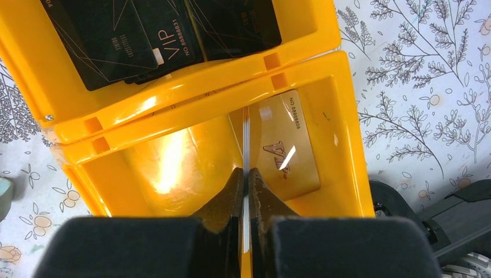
Measured along the approach axis, the fingertips are short of the dark card at (98, 24) by 85 mm.
Looking down the gripper's axis, the fingertips are behind the yellow bin at (304, 24) by 47 mm.
To line the gripper up with the yellow bin at (304, 24), it needs to move 30 mm to the right.
Horizontally, the dark card at (98, 24) is offset from the gripper to the left.
